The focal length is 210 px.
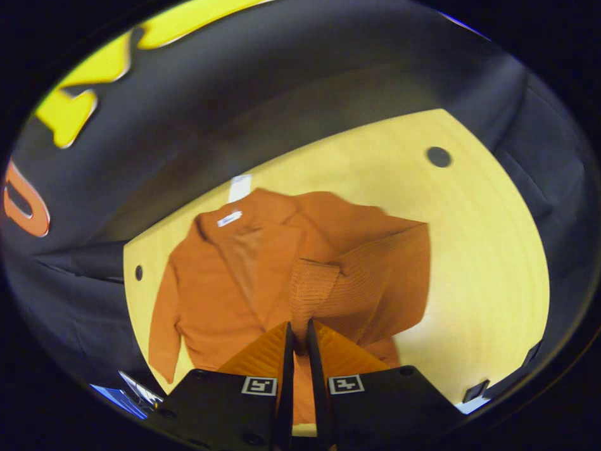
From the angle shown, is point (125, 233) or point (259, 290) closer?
point (259, 290)

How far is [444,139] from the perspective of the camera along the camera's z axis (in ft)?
1.082

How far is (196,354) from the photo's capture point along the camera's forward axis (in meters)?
0.324

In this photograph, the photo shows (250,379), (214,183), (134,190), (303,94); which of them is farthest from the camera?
(214,183)

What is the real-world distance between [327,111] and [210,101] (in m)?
0.209

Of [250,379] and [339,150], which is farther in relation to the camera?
[339,150]

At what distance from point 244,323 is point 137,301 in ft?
1.488

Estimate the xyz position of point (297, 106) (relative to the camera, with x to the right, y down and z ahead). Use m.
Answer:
(-0.004, -0.226, 0.286)

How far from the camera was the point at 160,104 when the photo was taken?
0.171 meters

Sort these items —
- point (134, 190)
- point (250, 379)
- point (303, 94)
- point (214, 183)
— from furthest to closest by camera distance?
1. point (214, 183)
2. point (134, 190)
3. point (303, 94)
4. point (250, 379)

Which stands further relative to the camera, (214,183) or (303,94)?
(214,183)

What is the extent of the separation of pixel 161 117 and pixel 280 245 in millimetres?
306

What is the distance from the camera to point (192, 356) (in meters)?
0.325

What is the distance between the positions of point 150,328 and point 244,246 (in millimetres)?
433

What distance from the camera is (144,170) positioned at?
271 mm

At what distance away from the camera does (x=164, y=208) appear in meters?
0.435

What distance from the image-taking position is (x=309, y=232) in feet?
1.119

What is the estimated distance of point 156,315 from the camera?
1.266ft

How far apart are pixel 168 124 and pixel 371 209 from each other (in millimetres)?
352

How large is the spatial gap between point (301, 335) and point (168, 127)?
0.331 metres

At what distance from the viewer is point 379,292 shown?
22.1 centimetres

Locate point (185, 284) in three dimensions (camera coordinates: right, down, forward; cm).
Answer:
(-25.9, 15.0, 38.8)

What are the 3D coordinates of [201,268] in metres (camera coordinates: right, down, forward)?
(-0.210, 0.103, 0.386)
